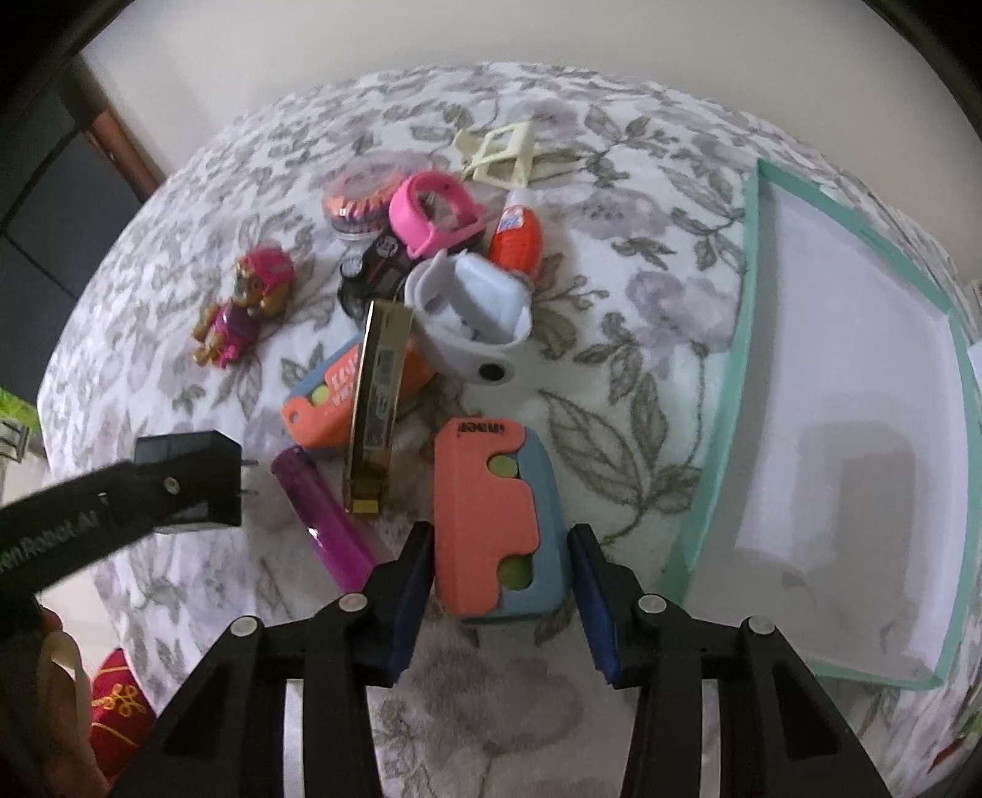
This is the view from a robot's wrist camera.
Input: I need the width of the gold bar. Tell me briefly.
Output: The gold bar measures 1.6 cm across.
